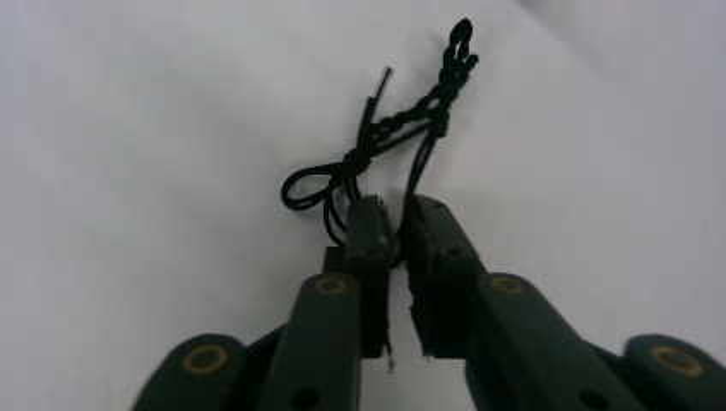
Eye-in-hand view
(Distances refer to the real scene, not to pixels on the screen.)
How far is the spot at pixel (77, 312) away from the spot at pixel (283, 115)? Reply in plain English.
About 3.7 inches, straight-line.
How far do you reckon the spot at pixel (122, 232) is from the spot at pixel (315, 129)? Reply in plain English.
About 2.8 inches, straight-line.
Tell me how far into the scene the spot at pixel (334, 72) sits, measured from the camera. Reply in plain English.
I'd estimate 4.4 inches.
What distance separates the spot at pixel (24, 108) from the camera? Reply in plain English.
The spot at pixel (24, 108) sits about 4.6 inches away.
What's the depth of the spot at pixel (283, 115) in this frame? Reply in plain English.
I'd say 4.4 inches.
